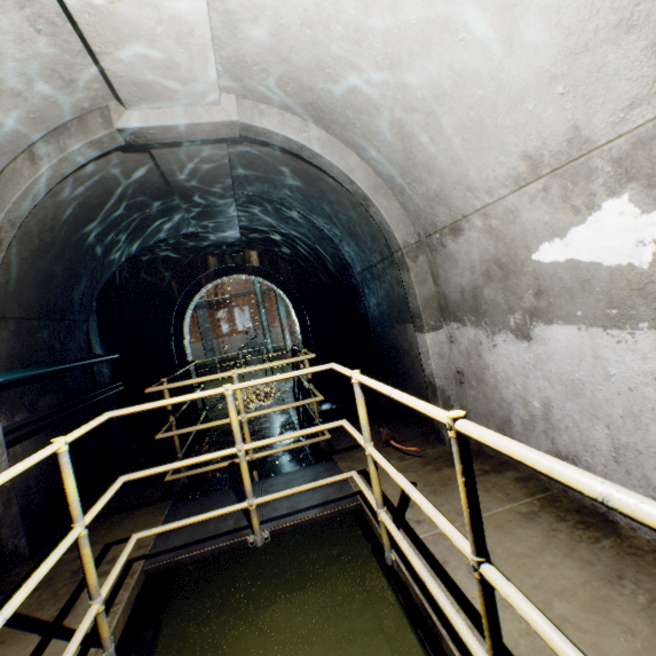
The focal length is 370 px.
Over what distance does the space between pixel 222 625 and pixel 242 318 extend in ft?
73.8

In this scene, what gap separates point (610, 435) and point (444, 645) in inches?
61.1

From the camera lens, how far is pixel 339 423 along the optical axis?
314 centimetres

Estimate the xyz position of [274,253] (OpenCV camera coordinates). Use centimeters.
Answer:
(-145, -201, 1000)

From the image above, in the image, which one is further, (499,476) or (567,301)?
(499,476)

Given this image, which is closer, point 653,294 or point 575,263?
point 653,294

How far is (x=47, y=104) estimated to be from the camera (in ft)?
9.76

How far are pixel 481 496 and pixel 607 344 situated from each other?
1.53 meters

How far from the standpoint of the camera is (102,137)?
333cm

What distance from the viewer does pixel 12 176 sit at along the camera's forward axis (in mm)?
3159

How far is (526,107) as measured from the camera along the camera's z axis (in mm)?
2089

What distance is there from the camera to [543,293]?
98.7 inches

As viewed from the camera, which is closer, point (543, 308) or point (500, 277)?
point (543, 308)

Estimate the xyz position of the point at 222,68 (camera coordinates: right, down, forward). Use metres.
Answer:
(-0.88, -2.18, 3.12)

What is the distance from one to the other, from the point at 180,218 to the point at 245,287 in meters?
18.8

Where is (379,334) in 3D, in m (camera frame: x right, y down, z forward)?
(0.86, 0.12, 6.06)

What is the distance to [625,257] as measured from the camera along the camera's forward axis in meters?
1.91

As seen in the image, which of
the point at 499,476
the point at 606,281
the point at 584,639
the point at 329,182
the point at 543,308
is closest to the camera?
the point at 584,639

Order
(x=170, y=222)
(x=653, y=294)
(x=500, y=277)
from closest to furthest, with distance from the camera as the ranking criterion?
1. (x=653, y=294)
2. (x=500, y=277)
3. (x=170, y=222)

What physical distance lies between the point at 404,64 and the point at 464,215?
119cm

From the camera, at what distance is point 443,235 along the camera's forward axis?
3.44 meters

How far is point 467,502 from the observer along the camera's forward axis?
4.00 feet

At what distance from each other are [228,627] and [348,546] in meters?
1.35
